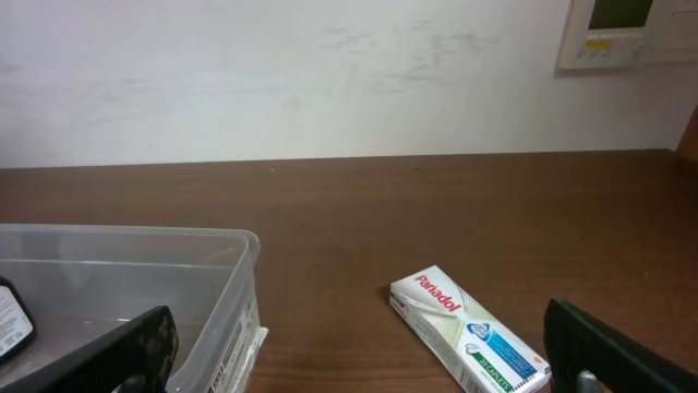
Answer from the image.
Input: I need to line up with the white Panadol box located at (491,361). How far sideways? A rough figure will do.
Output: right by 97 mm
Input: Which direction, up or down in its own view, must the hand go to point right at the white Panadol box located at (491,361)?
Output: down
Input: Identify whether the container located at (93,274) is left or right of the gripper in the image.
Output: left
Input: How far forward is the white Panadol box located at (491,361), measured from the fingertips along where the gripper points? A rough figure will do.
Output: 98 mm
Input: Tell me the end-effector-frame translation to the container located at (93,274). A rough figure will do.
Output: left by 210 mm, down by 109 mm, forward by 163 mm
